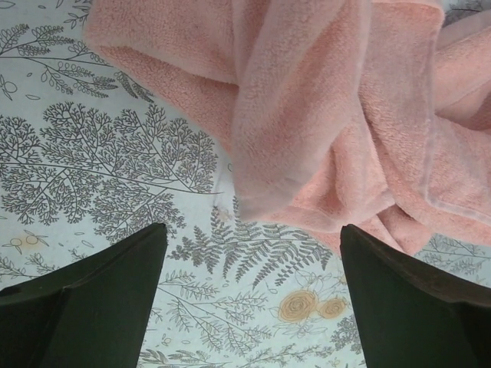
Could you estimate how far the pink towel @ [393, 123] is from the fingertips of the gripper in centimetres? 11.3 centimeters
